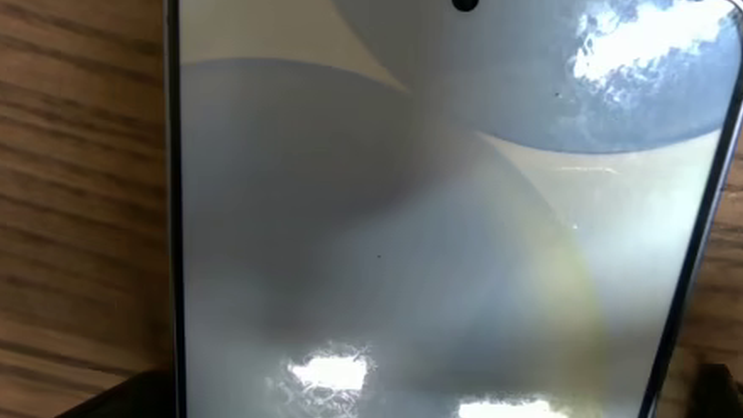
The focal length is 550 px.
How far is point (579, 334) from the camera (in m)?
0.084
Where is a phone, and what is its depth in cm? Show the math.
Pixel: (457, 112)
Endpoints: (171, 218), (711, 218)
Span in the image = 711 - 171 = 540 px
Actual span: about 7.8 cm
Distance = focal length * actual span / span in the image = 550 * 7.8 / 540 = 7.9 cm
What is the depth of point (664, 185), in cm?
7.6
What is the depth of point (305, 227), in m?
0.079
